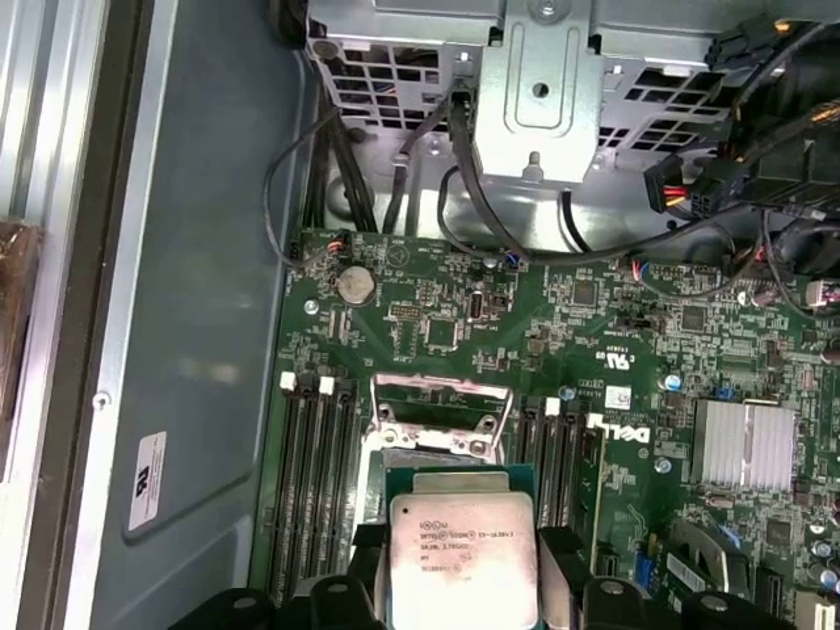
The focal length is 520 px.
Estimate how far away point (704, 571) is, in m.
0.21
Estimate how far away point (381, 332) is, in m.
0.28
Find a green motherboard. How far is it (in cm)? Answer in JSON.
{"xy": [525, 316], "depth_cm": 27.9}
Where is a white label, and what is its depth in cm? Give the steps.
Location: (148, 479)
Opposite edges: (141, 527), (154, 435)
Size in the image = √((154 − 141)² + (527 − 435)²) = 93 px
Physical size ≈ 3.1 cm
Depth = focal length × physical size / size in the image = 520 × 3.1 / 93 = 17.3 cm
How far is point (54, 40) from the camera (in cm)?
33.3
